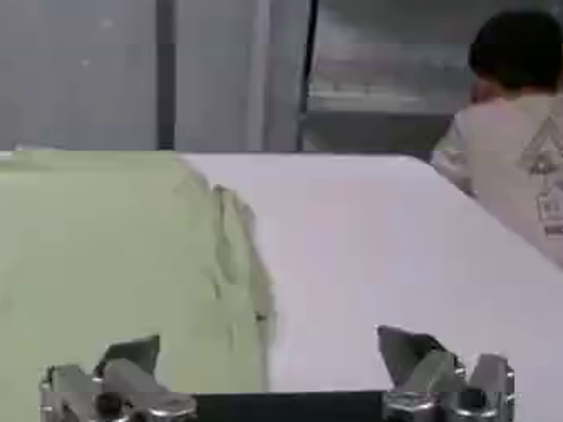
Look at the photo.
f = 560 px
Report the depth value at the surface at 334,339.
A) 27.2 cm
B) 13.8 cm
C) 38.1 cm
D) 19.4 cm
C
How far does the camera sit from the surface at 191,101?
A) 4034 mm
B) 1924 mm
B
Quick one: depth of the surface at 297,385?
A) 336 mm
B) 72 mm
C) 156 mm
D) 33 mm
A
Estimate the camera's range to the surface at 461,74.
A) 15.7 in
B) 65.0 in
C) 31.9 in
B
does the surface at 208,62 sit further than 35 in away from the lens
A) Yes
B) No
A
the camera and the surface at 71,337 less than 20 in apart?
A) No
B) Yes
B
